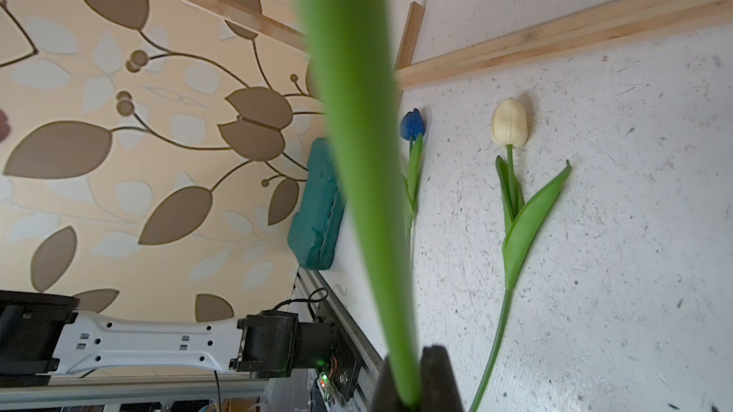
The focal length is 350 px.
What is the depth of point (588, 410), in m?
0.24
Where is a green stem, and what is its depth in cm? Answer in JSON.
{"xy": [507, 301], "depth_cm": 31.1}
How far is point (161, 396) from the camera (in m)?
0.75
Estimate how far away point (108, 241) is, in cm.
67.0
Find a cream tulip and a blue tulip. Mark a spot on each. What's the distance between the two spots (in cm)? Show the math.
Cream tulip: pixel (510, 132), depth ≈ 31.9 cm
Blue tulip: pixel (413, 125), depth ≈ 49.1 cm
Difference in the image plane ≈ 9.1 cm
Depth difference = 49.1 - 31.9 = 17.2 cm
Distance = sqrt(difference in the image plane^2 + depth difference^2) = sqrt(9.1^2 + 17.2^2) = 19.5 cm
